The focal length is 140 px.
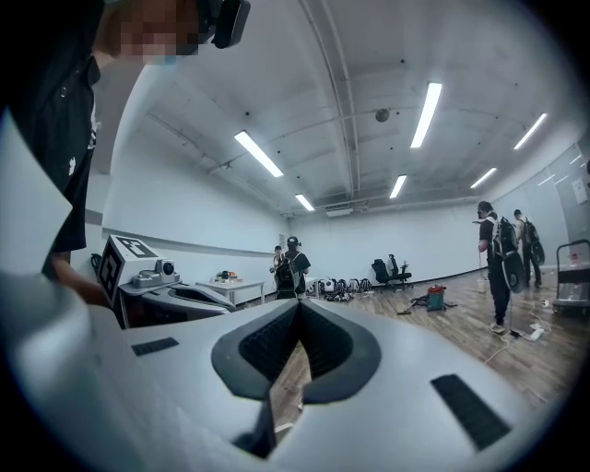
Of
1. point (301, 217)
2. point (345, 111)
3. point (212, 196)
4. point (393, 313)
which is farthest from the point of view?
point (301, 217)

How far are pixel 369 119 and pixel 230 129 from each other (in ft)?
8.59

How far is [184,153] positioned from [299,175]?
277.9cm

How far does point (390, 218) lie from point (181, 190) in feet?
20.15

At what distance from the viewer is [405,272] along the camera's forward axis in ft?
13.27

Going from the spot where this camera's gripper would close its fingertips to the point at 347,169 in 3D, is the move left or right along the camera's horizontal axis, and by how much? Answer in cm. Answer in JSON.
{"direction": "right", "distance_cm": 129.3}

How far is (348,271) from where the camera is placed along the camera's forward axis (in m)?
4.84

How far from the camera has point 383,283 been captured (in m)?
4.30

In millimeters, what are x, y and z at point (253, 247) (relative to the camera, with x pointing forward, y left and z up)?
(4007, 1331, -472)

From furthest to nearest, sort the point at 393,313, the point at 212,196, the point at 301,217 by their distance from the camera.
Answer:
the point at 301,217 → the point at 212,196 → the point at 393,313

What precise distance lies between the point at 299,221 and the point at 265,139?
393.1 cm

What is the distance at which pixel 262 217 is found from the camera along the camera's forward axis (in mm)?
4498

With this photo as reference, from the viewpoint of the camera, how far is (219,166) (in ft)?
8.16

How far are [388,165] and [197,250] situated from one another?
520.8cm

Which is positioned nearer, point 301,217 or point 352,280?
point 352,280

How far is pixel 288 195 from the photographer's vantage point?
184.86 inches

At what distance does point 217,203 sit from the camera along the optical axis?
292.7 centimetres

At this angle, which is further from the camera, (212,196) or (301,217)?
(301,217)

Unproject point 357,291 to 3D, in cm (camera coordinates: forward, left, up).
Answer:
(426.3, -195.5, -201.8)

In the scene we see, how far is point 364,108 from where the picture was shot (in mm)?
1869

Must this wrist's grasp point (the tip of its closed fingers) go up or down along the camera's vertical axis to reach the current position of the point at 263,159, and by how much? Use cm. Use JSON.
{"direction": "up", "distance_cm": 130.4}

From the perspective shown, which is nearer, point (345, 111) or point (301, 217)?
point (345, 111)

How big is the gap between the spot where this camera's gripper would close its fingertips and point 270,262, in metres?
4.85

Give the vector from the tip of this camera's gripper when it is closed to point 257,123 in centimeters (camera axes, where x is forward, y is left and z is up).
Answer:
(194.3, 72.0, 195.4)

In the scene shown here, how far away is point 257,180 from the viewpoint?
3.67 meters

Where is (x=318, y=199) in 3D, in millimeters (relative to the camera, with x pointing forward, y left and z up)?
(5165, -743, 1214)

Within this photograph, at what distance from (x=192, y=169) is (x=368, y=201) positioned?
5061 mm
